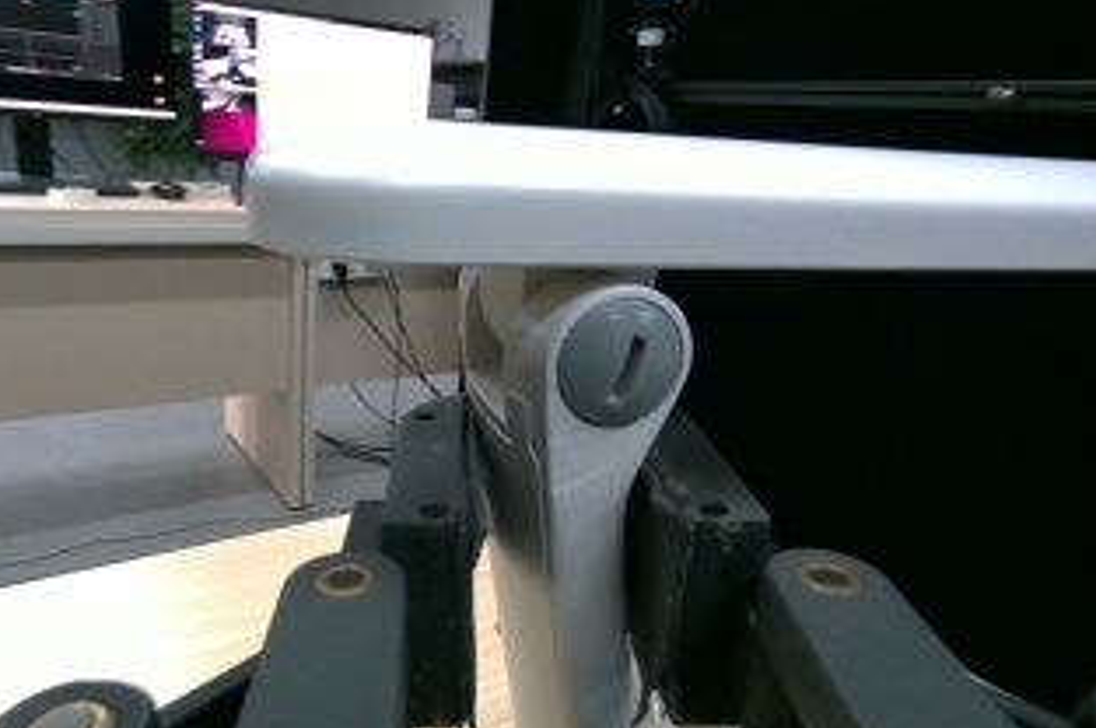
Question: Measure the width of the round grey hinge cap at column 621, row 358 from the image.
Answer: 14 mm

